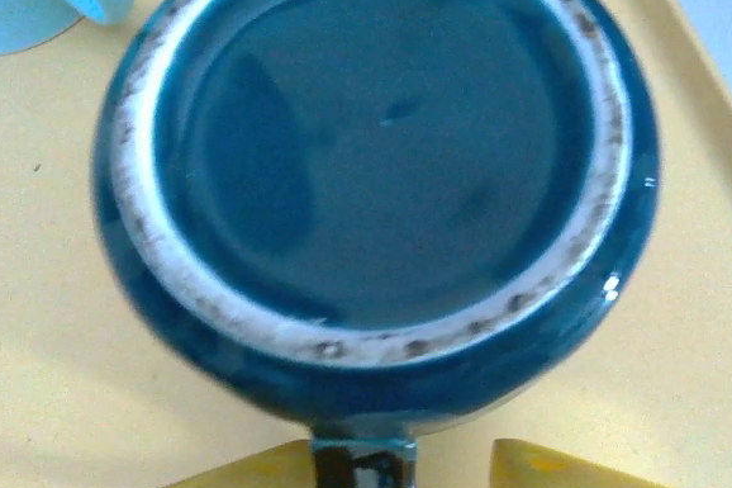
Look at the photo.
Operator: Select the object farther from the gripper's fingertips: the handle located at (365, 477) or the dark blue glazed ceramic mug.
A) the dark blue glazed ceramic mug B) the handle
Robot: A) the dark blue glazed ceramic mug
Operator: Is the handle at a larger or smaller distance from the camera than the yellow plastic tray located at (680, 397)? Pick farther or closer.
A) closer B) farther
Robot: A) closer
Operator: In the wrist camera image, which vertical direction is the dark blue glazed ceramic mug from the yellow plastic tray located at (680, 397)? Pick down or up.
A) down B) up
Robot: B) up
